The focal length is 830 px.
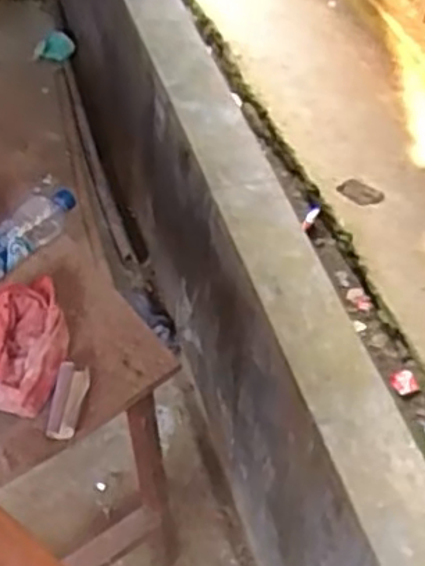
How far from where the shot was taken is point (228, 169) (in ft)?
4.231

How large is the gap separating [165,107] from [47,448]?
0.674 m

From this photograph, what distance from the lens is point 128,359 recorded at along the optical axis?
3.531 ft

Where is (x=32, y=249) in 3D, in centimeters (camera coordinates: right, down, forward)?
(-25.4, -4.8, 115.9)

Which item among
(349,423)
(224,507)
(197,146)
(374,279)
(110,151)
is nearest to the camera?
(349,423)

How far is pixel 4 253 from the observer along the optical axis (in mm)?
1113

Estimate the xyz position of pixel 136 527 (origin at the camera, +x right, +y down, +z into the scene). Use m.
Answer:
(-0.122, 0.398, 1.312)

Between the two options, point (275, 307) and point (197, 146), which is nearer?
point (275, 307)

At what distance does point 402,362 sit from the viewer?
2509 mm

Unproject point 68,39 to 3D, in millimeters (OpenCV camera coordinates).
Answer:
(-383, -644, 2230)

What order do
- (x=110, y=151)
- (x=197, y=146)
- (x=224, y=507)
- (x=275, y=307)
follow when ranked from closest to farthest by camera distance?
(x=275, y=307), (x=197, y=146), (x=224, y=507), (x=110, y=151)

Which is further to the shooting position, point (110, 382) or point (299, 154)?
point (299, 154)

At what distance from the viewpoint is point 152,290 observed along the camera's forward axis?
1816 mm

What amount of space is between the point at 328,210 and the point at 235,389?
1.535m

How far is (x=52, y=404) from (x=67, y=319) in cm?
14.2

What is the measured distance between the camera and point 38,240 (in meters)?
1.171

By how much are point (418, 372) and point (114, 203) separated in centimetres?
107.6

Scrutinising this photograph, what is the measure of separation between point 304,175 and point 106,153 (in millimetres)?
1094

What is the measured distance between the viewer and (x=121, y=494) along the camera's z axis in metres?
1.504

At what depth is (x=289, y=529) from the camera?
1.246 m

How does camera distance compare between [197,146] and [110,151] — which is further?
[110,151]

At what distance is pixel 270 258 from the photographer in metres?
1.202

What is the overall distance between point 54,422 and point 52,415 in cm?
1.0
